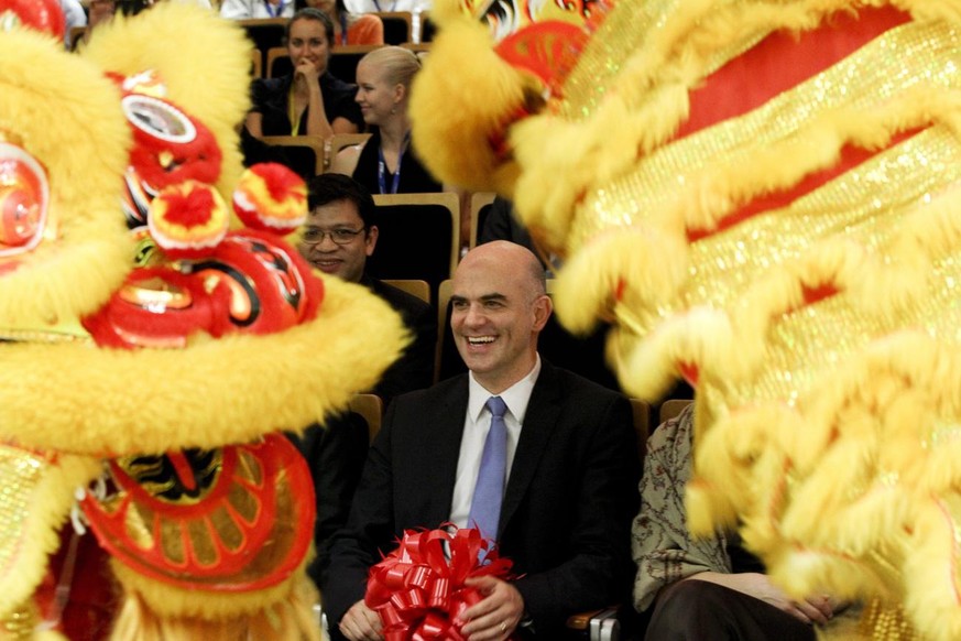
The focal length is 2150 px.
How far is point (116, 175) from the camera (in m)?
3.06
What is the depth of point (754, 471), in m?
2.66
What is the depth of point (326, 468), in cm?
441.5
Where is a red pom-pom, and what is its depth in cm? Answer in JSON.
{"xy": [188, 219], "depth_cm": 303.5}
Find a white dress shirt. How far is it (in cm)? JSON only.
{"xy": [479, 436], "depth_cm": 428.8}
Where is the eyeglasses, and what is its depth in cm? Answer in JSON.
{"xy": [332, 234], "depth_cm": 481.6}
